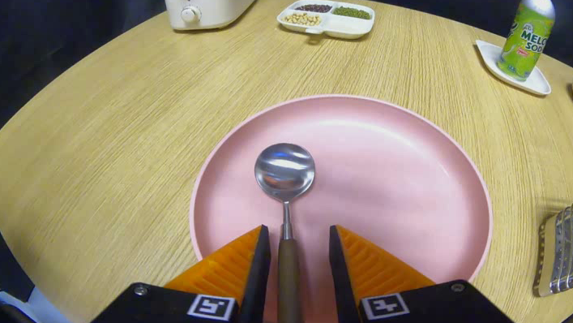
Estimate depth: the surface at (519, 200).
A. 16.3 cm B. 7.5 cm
A.
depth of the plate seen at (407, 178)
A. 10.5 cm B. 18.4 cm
B.
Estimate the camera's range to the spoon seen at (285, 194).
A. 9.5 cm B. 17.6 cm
B.
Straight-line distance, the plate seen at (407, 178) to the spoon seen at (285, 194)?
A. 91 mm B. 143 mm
A.
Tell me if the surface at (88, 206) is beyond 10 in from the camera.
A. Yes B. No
B.
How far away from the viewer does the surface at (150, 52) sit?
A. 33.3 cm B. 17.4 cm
A.
